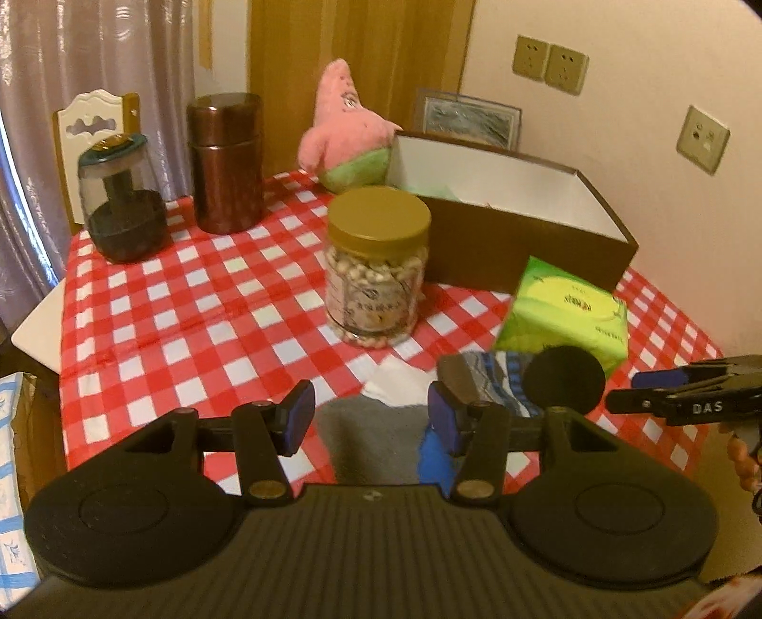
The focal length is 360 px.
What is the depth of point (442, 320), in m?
0.403
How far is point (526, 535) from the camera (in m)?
0.044
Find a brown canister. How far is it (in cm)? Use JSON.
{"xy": [226, 121], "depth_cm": 38.7}
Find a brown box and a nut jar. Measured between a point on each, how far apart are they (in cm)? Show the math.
Brown box: pixel (522, 196), depth: about 59.1 cm
Nut jar: pixel (376, 252), depth: about 28.6 cm
Offset across the image: about 31.1 cm
Depth offset = 59.1 - 28.6 = 30.5 cm
Distance = sqrt(offset across the image^2 + depth offset^2) = sqrt(31.1^2 + 30.5^2) = 43.6 cm
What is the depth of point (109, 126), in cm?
61.5
